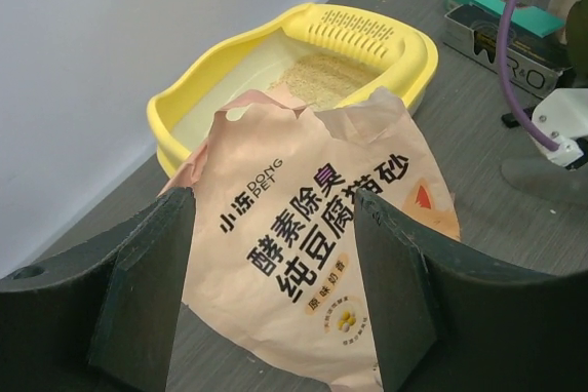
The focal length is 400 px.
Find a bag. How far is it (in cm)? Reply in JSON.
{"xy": [277, 171], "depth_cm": 30.2}
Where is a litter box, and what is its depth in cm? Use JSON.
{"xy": [252, 59], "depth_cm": 63.6}
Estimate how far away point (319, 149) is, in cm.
31.5
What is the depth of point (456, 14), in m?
0.588
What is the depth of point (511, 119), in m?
0.505
